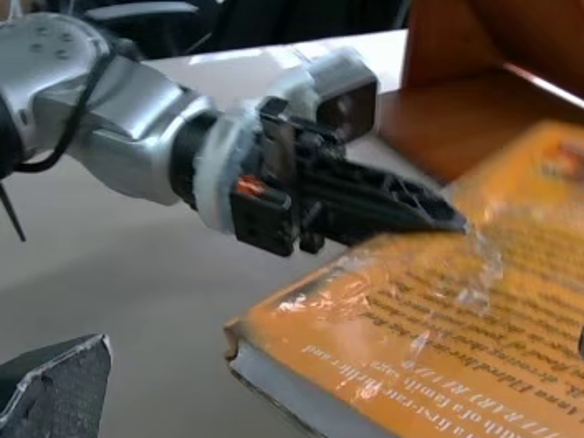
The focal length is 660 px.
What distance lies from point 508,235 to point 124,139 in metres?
0.176

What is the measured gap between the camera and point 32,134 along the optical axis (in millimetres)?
314

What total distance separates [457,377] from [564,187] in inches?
5.53

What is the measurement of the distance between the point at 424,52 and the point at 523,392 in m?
0.478

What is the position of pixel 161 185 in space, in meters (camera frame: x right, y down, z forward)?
(-0.063, -0.016, 0.319)

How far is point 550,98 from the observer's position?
608 mm

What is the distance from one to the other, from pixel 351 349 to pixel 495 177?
0.143 metres

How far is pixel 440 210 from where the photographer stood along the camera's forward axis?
26.7cm

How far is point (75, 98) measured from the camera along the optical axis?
310 mm

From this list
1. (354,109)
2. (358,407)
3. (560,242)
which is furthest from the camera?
(354,109)

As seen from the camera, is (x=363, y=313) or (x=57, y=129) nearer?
(x=363, y=313)

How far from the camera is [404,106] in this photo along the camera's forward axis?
1.904 feet

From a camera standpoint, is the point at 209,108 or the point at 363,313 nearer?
the point at 363,313

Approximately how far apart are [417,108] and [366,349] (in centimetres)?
41.3

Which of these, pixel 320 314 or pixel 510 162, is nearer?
pixel 320 314

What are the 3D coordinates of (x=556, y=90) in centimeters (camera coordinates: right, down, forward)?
(24.7, -11.9, 62.4)

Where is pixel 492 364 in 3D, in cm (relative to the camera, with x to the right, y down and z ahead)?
(5.8, 4.2, 18.7)

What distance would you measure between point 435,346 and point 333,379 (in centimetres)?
3.5

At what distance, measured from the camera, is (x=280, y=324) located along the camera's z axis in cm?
20.8

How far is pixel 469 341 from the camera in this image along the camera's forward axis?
0.198 metres

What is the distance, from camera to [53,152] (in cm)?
31.2

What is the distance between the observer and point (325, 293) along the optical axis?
0.748 feet

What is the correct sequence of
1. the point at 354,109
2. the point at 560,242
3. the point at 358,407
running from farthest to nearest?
1. the point at 354,109
2. the point at 560,242
3. the point at 358,407
